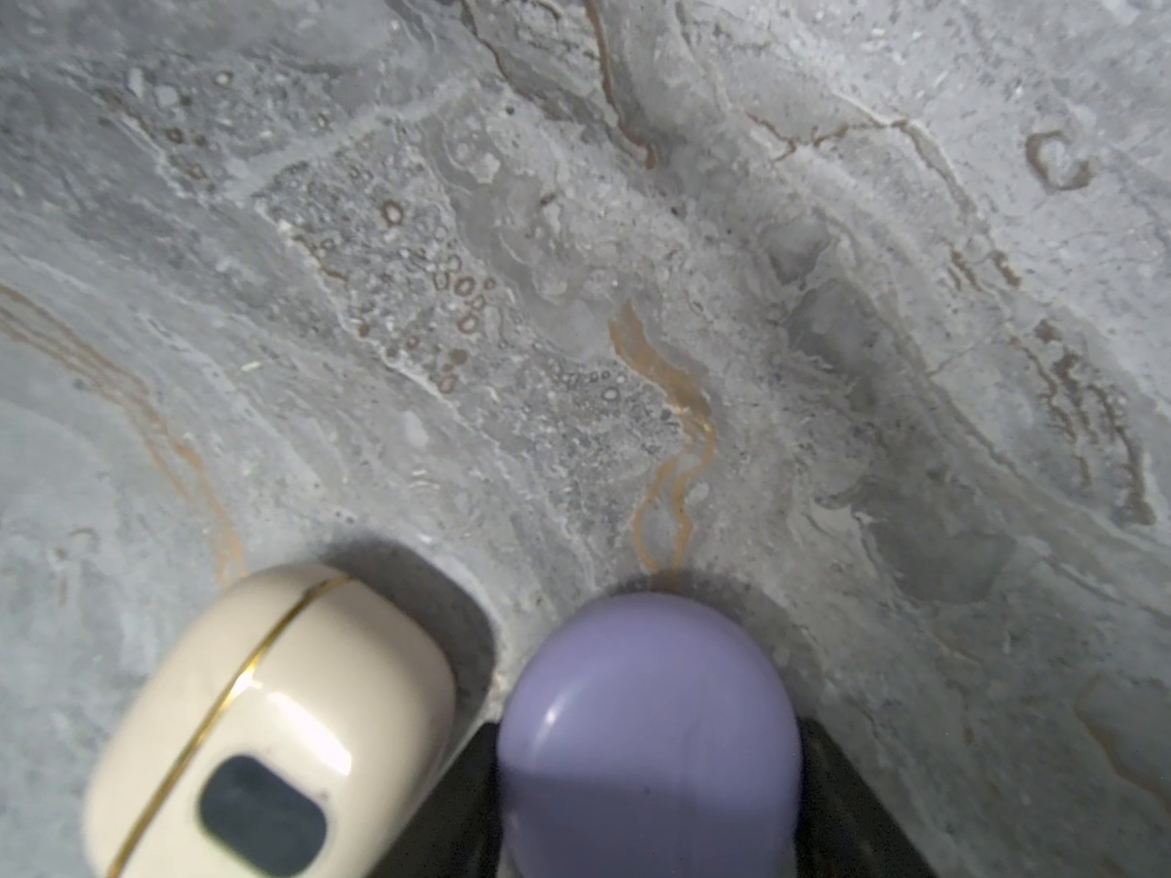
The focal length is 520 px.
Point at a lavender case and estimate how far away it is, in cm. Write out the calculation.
Location: (649, 760)
Edges: (498, 763), (801, 763)
Size in the image = 801 - 498 = 303 px
True size ≈ 4.7 cm
Distance from the camera = focal length × true size / size in the image = 520 × 4.7 / 303 = 8.1 cm
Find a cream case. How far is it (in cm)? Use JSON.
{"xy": [267, 745], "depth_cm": 7.7}
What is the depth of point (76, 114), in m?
0.109
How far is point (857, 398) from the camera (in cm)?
10.3
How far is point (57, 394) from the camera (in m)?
0.104
